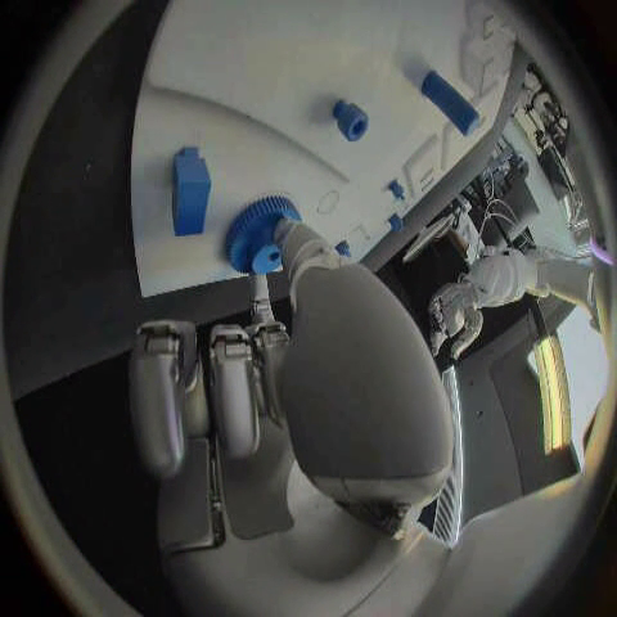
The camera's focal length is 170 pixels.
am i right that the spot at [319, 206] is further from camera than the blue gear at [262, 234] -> yes
